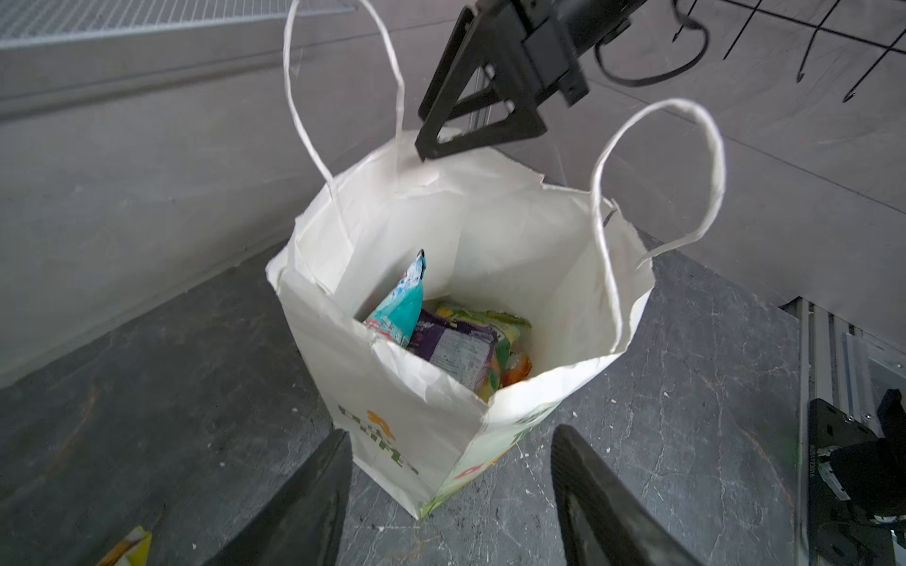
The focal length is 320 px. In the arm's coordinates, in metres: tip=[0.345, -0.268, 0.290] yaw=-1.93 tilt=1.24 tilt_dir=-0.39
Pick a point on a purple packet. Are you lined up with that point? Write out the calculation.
Purple packet: pixel (457, 345)
Going straight down, the gripper lands at: (423, 550)
Gap right in the picture ≈ 0.026 m
Gap up in the picture ≈ 0.147 m
Picture right, in the arm's axes = (cos(yaw), sin(yaw)) = (cos(-1.93), sin(-1.93)) = (-0.352, -0.936)
Picture up, in the arm's axes = (-sin(yaw), cos(yaw)) = (0.936, -0.352)
Move = gap right × picture right + gap up × picture up = 0.026 × (-0.352, -0.936) + 0.147 × (0.936, -0.352) = (0.128, -0.076) m
New position = tip + move = (0.345, -0.268) + (0.128, -0.076) = (0.473, -0.344) m
Distance to move = √(0.128² + (-0.076)²) = 0.149 m
Lined up (within 0.02 m)? 0.149 ≥ 0.02, so no
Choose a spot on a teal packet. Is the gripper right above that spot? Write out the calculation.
Teal packet: pixel (391, 321)
Going straight down, the gripper lands at: (423, 550)
Gap right in the picture ≈ -0.040 m
Gap up in the picture ≈ 0.141 m
Picture right, in the arm's axes = (cos(yaw), sin(yaw)) = (cos(-1.93), sin(-1.93)) = (-0.352, -0.936)
Picture up, in the arm's axes = (-sin(yaw), cos(yaw)) = (0.936, -0.352)
Move = gap right × picture right + gap up × picture up = -0.040 × (-0.352, -0.936) + 0.141 × (0.936, -0.352) = (0.146, -0.012) m
New position = tip + move = (0.345, -0.268) + (0.146, -0.012) = (0.491, -0.280) m
Distance to move = √(0.146² + (-0.012)²) = 0.146 m
Lined up (within 0.02 m)? 0.146 ≥ 0.02, so no
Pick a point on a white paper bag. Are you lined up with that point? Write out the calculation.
White paper bag: pixel (533, 250)
Going straight down, the gripper lands at: (423, 550)
Gap right in the picture ≈ 0.090 m
Gap up in the picture ≈ 0.193 m
Picture right, in the arm's axes = (cos(yaw), sin(yaw)) = (cos(-1.93), sin(-1.93)) = (-0.352, -0.936)
Picture up, in the arm's axes = (-sin(yaw), cos(yaw)) = (0.936, -0.352)
Move = gap right × picture right + gap up × picture up = 0.090 × (-0.352, -0.936) + 0.193 × (0.936, -0.352) = (0.149, -0.152) m
New position = tip + move = (0.345, -0.268) + (0.149, -0.152) = (0.494, -0.420) m
Distance to move = √(0.149² + (-0.152)²) = 0.213 m
Lined up (within 0.02 m)? 0.213 ≥ 0.02, so no
